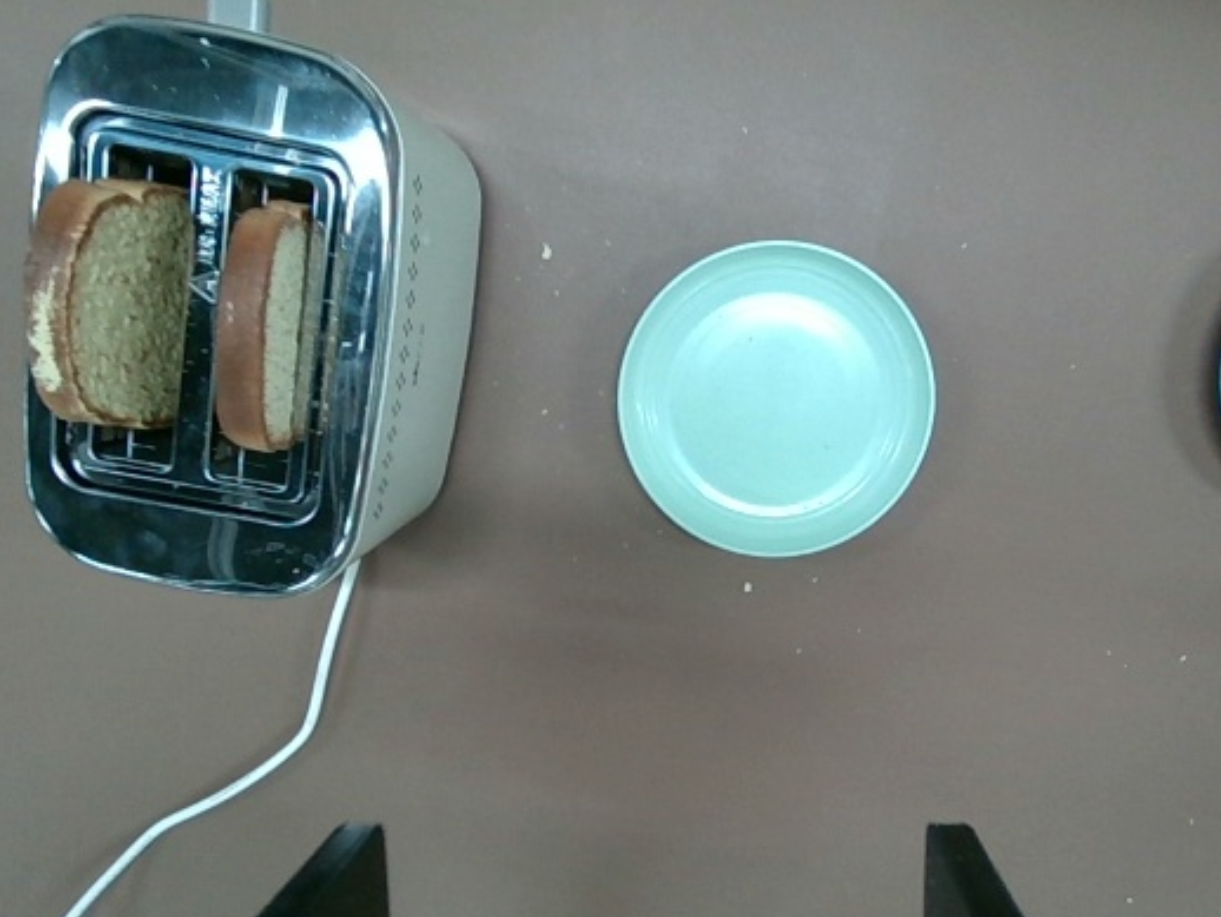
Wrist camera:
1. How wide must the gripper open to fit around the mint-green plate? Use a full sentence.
The real-world width of the mint-green plate is close to 0.199 m.
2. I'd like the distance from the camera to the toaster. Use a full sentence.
Seen from the camera, the toaster lies at a depth of 0.380 m.
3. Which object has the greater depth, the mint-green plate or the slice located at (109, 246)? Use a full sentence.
Seen from the camera, of the mint-green plate and the slice located at (109, 246) the further one is the mint-green plate.
